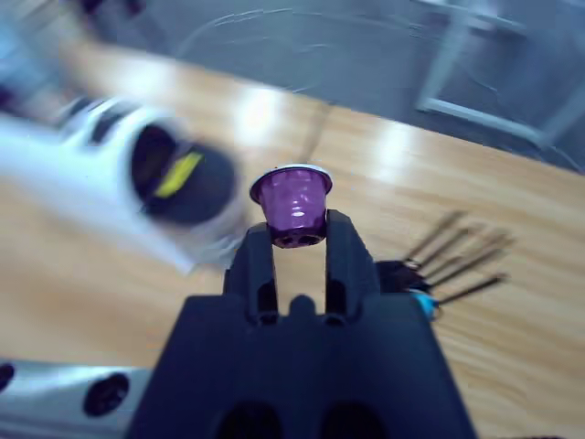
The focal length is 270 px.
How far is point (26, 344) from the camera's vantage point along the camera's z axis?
1.097ft

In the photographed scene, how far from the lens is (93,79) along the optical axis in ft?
1.85

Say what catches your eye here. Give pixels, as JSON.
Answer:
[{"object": "purple capsule", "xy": [292, 203]}]

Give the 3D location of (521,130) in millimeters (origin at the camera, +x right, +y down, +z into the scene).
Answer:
(1394, -644, 1687)

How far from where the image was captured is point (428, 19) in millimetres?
2234

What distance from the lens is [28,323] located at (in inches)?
13.61

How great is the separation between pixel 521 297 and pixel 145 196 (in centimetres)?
50.9

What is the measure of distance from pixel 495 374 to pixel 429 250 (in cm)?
18.3

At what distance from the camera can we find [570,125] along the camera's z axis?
1.57 metres

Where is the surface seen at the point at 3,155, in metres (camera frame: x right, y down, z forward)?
(-0.247, -0.064, 0.216)

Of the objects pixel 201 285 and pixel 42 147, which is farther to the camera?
pixel 201 285

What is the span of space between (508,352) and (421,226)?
208 mm

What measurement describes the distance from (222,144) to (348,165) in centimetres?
23.4

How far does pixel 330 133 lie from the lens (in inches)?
20.68

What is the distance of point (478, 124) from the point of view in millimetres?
1716

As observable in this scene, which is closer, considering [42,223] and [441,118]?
[42,223]

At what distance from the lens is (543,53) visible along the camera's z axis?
5.009 feet

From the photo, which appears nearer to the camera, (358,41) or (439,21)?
(358,41)
